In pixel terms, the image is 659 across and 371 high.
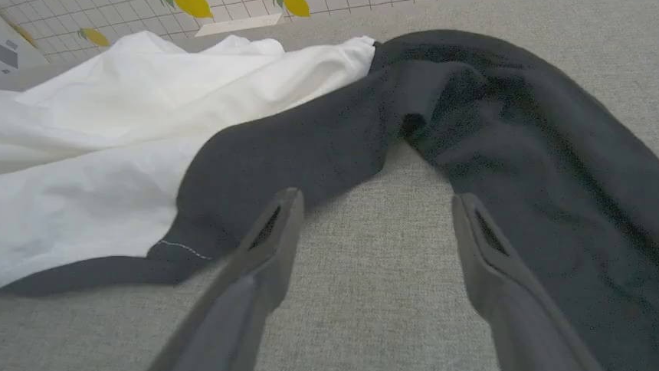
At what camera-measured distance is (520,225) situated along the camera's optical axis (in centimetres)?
16.2

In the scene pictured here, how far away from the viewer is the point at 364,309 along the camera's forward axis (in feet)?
0.505

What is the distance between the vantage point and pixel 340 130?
199 millimetres

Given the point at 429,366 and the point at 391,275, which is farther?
the point at 391,275

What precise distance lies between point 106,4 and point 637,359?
3.961 feet

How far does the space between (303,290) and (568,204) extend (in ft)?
0.395

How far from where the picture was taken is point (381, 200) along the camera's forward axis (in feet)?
0.608

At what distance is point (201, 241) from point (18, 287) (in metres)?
0.108

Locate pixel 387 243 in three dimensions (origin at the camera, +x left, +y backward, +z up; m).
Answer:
(-0.026, -0.169, -0.026)

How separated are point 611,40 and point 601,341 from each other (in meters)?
0.190

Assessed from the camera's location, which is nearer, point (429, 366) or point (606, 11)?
point (429, 366)

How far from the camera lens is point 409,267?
159 mm

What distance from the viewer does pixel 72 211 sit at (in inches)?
8.62

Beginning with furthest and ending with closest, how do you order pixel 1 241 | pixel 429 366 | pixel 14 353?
1. pixel 1 241
2. pixel 14 353
3. pixel 429 366

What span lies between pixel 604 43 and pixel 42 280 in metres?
0.354

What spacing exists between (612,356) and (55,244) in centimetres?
26.7

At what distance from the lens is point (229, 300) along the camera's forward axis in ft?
0.254

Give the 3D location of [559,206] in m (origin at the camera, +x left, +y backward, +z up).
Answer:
(-0.099, -0.155, -0.009)

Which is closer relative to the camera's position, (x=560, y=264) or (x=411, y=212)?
(x=560, y=264)

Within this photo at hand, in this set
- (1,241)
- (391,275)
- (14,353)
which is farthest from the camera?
(1,241)

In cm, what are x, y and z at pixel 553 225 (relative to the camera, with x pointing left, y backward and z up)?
(-9.8, -15.7, -1.8)

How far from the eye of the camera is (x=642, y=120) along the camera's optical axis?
0.558 ft

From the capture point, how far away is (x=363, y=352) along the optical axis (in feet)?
0.472
